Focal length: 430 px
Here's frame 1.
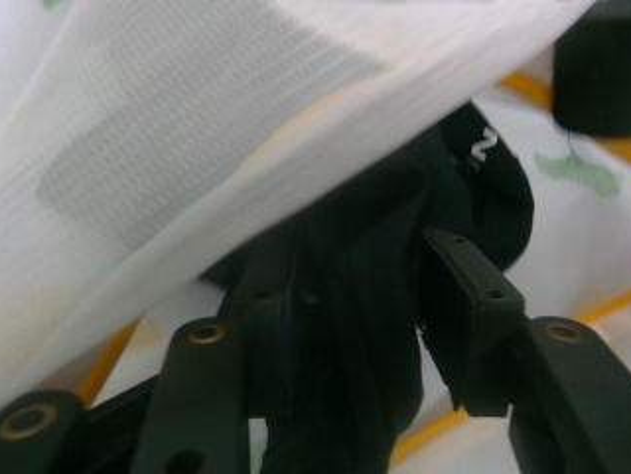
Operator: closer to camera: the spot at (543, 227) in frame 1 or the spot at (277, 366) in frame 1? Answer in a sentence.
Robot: For the spot at (543, 227) in frame 1 versus the spot at (277, 366) in frame 1, closer to the camera is the spot at (277, 366) in frame 1.
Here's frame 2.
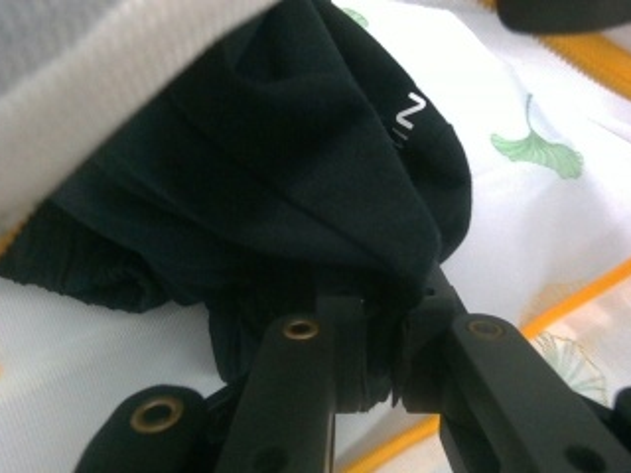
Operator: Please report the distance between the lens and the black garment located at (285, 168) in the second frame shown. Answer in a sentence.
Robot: The z-distance from the camera to the black garment located at (285, 168) in the second frame shown is 88 mm.
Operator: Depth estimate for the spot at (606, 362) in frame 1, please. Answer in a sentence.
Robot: In camera coordinates, the spot at (606, 362) in frame 1 has a depth of 64 mm.
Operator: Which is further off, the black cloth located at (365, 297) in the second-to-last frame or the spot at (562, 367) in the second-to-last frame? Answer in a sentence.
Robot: Between the black cloth located at (365, 297) in the second-to-last frame and the spot at (562, 367) in the second-to-last frame, the more distant from the lens is the black cloth located at (365, 297) in the second-to-last frame.
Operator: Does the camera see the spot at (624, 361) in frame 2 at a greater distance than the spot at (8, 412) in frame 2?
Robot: Yes.
